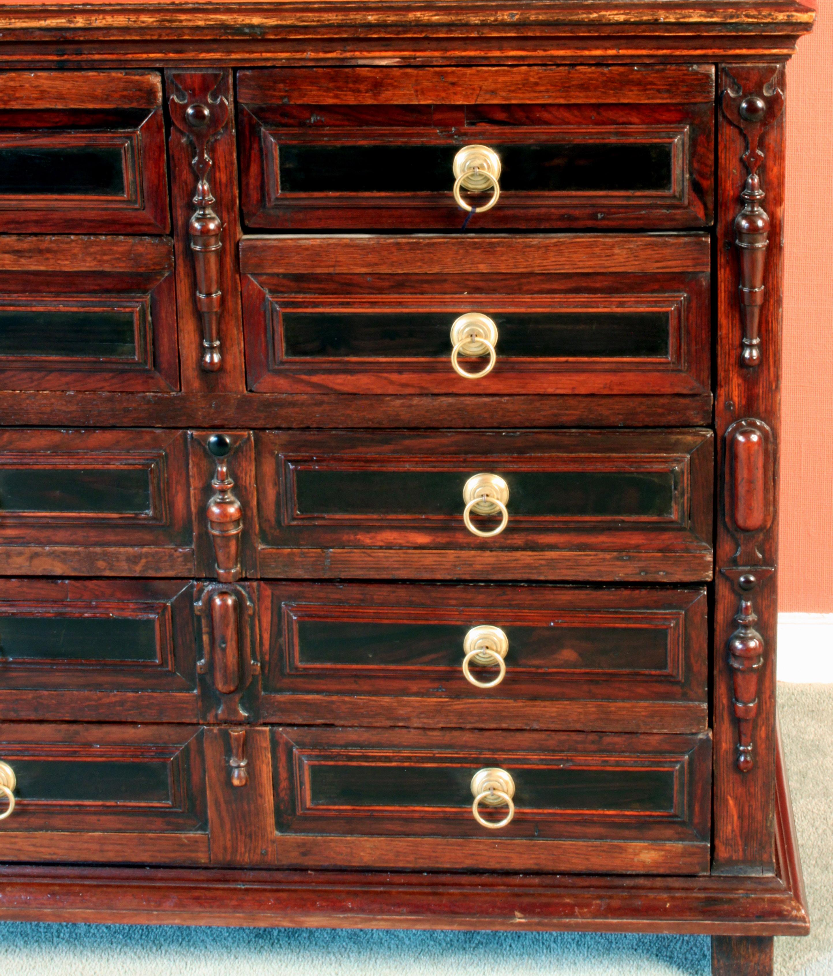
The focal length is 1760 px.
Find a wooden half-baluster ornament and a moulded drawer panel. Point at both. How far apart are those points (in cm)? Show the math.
Wooden half-baluster ornament: at (205, 221), depth ~ 155.4 cm
Moulded drawer panel: at (492, 107), depth ~ 152.8 cm
Gap in the image plane ~ 26.9 cm
Depth gap = 155.4 - 152.8 = 2.6 cm
Straight-line distance = sqrt(gap in the image plane**2 + depth gap**2) = sqrt(26.9**2 + 2.6**2) = 27.0 cm
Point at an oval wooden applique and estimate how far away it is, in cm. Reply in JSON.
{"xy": [749, 478], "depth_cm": 158.5}
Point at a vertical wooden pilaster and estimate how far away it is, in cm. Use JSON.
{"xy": [747, 453], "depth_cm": 157.8}
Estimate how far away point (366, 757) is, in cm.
168.1
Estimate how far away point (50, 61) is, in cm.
154.7
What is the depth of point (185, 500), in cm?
163.6
